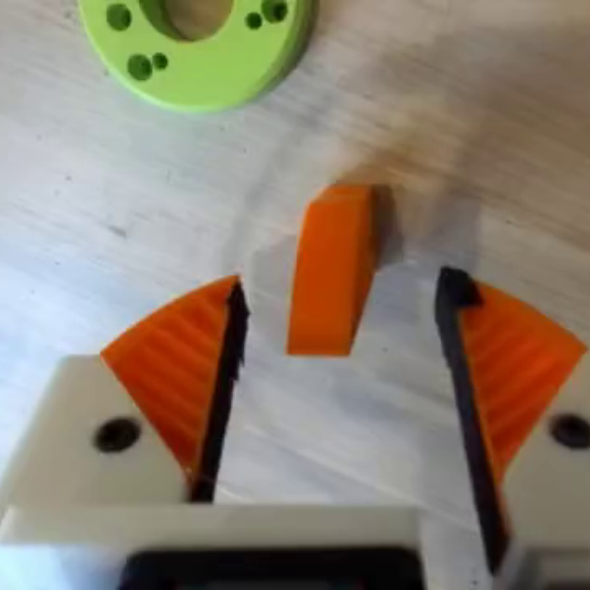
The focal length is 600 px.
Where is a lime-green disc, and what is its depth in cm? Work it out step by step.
Position in the image: (204, 74)
Endpoints: (102, 55), (299, 55)
Size in pixels = 299 - 102 = 197 px
Real size ≈ 8.0 cm
Distance = focal length × real size / size in pixels = 600 × 8.0 / 197 = 24.4 cm
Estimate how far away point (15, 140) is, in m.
0.281
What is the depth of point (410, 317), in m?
0.273
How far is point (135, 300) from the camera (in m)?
0.291
